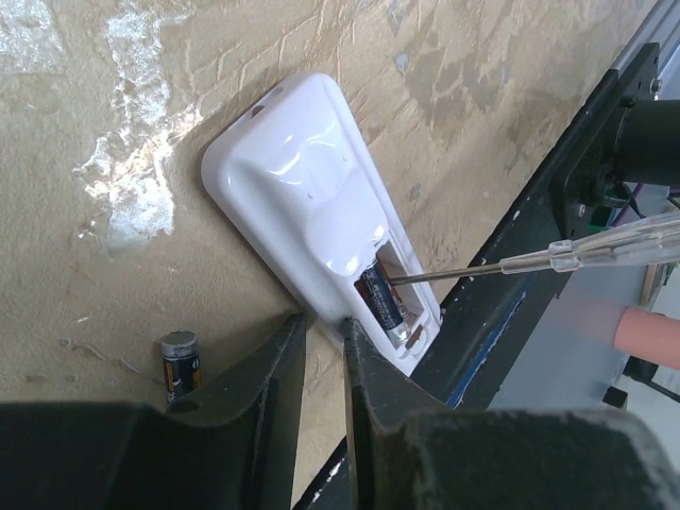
Where along the depth axis is the loose battery seen at <179, 360>, counting from the camera? Report lengths in cm. 11.4
How much is the distance from the remote control seen at <309, 202> to the loose battery seen at <179, 360>? Report lengths in cm. 5.7
Compute the depth difference, the seated battery seen at <379, 303> minus the remote control seen at <309, 202>. Report lengths in cm. 3.8
What's the range from the camera to the screwdriver seen at <595, 241>? Report lengths in cm. 11.8
